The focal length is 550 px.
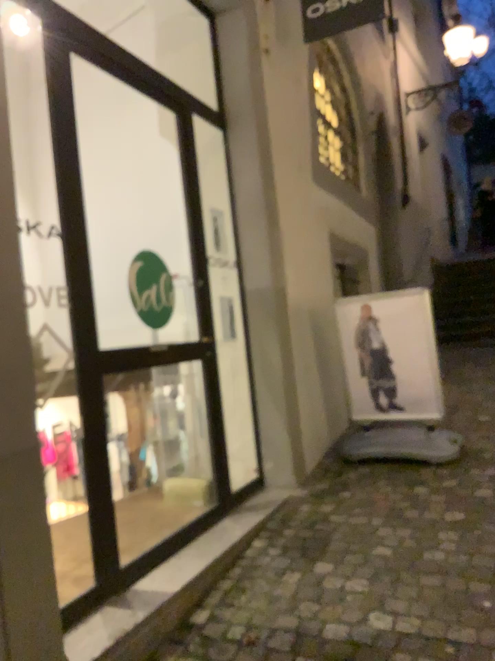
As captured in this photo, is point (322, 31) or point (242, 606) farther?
point (322, 31)

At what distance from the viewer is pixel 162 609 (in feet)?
7.06

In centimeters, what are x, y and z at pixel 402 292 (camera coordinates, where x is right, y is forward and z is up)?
(106, 378, 21)

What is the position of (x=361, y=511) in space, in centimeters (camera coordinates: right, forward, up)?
(63, 305, -103)

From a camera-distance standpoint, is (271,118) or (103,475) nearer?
(103,475)

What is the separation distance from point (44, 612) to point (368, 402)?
2844mm

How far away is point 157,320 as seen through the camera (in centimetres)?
272

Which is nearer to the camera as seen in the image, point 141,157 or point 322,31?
point 322,31

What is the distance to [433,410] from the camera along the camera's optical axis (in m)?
3.82

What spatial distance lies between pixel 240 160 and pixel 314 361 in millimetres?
1636

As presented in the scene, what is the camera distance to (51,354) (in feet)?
6.99

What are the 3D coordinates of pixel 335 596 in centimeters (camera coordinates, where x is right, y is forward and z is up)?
(36, 226, -111)

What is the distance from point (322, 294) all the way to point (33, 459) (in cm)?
335

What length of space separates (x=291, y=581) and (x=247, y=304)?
68.9 inches

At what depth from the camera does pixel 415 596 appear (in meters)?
2.19

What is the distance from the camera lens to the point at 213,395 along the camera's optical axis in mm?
3195

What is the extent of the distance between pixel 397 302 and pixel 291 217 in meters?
0.99

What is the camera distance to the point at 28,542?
1.60 metres

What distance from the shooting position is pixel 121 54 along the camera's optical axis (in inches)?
107

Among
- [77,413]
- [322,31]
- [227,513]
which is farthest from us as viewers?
[322,31]

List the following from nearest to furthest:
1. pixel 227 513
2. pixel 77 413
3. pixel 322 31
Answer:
1. pixel 77 413
2. pixel 227 513
3. pixel 322 31

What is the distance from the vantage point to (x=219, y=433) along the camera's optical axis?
3221mm

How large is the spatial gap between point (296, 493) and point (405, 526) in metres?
0.79
